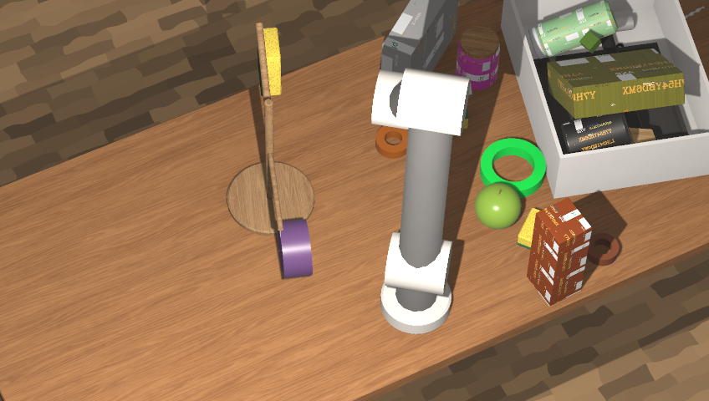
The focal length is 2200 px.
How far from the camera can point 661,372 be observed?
4.717 metres

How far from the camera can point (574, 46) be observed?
3.995 meters

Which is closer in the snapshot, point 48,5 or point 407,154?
point 407,154

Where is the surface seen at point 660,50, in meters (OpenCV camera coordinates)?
(0.565, -0.278, 4.064)

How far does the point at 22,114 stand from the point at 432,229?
1.821 meters

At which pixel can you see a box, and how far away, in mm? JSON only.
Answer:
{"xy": [615, 83], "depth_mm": 3782}

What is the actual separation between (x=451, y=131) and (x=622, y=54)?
718mm

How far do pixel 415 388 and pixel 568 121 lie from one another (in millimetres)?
1020

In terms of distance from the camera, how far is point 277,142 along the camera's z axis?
3.932 m

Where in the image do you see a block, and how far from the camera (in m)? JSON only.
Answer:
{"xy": [590, 42], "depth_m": 3.944}

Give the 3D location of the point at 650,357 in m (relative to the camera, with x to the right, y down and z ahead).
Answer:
(0.637, 0.338, 4.738)

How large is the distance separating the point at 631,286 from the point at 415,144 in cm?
157.7

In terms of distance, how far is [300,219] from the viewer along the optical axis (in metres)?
3.819

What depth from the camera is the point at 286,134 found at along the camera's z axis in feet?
12.935

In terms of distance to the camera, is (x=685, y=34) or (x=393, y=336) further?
(x=685, y=34)

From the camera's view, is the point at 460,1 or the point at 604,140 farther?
the point at 460,1

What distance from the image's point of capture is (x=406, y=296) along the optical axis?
366.2cm

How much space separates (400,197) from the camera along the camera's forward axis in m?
3.867

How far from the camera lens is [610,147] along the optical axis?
149.13 inches
